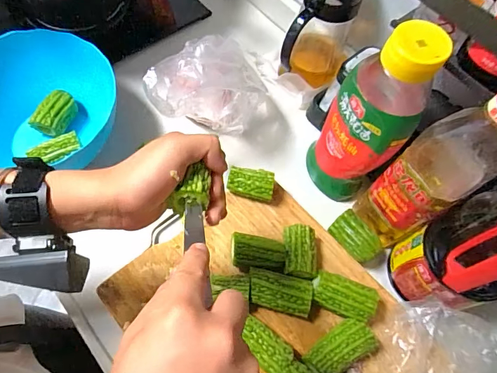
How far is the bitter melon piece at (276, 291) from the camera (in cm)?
44.1
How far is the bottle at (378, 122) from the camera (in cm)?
43.6
